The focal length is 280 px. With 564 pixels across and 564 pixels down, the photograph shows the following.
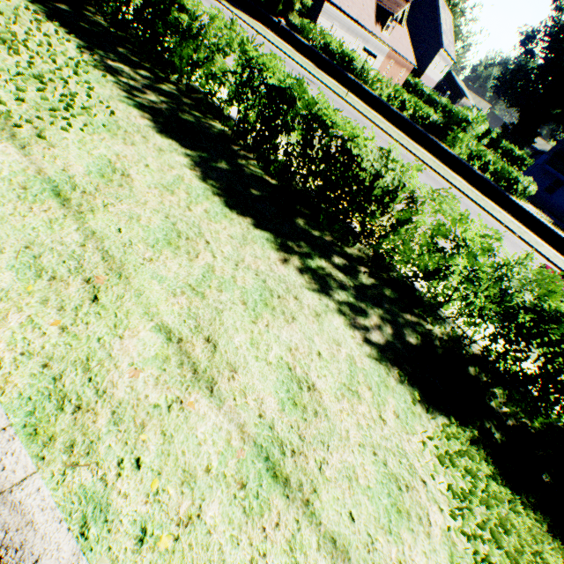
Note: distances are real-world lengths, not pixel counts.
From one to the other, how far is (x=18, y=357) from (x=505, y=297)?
18.6 feet

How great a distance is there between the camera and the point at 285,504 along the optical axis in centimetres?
246

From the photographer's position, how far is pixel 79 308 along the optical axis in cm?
273

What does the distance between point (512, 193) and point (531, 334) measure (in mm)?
17354

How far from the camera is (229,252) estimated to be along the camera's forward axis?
4160 millimetres

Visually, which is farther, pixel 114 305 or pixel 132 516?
pixel 114 305

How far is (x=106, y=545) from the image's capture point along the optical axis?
187 centimetres

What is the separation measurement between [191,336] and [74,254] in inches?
61.2

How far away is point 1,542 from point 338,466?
8.45ft

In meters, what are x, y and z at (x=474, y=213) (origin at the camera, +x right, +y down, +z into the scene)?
(8.89, -3.15, 13.02)

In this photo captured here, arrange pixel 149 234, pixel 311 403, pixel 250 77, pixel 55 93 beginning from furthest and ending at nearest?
pixel 250 77
pixel 55 93
pixel 149 234
pixel 311 403

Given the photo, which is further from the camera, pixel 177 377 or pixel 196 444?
pixel 177 377

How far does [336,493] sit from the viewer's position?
270 centimetres

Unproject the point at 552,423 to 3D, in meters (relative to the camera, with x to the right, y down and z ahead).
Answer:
(4.29, 2.25, 4.48)

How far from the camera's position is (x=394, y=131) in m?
17.0

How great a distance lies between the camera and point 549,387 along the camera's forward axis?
4.21 metres

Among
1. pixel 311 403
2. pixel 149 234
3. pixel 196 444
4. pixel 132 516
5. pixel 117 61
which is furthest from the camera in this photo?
pixel 117 61

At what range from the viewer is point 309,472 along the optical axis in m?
2.72

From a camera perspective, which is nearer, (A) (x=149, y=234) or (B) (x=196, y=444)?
(B) (x=196, y=444)

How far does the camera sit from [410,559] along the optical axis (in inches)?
103

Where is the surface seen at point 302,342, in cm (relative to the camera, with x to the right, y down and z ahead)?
(27, 79, 370)

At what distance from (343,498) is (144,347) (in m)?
2.41

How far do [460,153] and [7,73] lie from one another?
67.7ft
